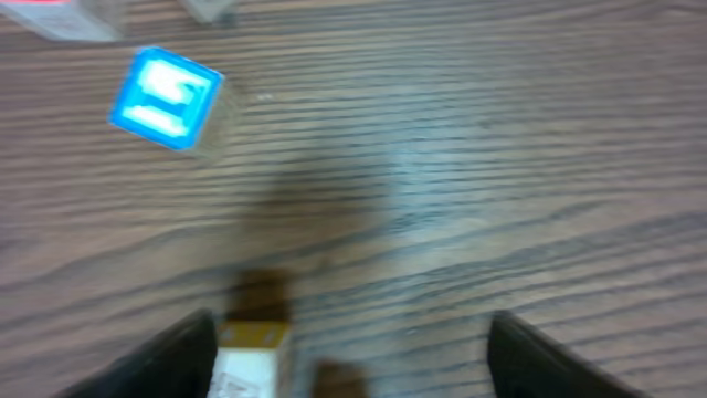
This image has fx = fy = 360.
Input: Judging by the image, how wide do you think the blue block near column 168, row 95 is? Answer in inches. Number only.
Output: 1.2
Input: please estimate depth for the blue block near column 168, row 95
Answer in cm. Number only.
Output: 12.3
